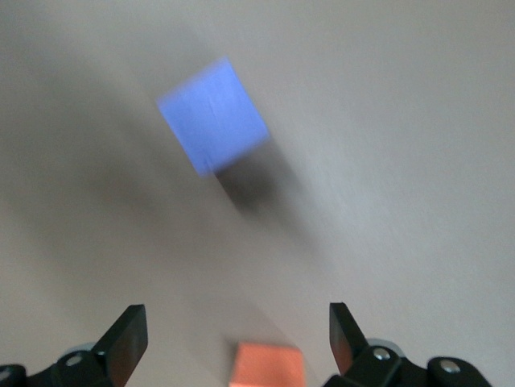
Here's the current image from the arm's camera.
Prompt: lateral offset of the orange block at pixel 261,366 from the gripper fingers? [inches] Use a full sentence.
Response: To line the gripper up with the orange block at pixel 261,366, it needs to move 0.5 in to the right.

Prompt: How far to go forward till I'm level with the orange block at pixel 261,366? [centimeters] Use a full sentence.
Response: The axial distance from the jaws to the orange block at pixel 261,366 is 9.4 cm.

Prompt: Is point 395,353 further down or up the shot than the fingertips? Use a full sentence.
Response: In the shot, point 395,353 appears further down.

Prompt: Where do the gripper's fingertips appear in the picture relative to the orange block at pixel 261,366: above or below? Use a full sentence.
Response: In the picture, the gripper's fingertips are above the orange block at pixel 261,366.

